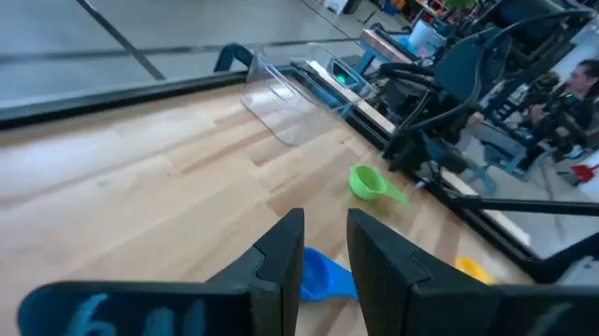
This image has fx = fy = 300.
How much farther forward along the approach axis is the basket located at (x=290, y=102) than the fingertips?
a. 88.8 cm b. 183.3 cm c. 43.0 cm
c
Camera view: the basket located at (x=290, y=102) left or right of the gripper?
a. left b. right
a
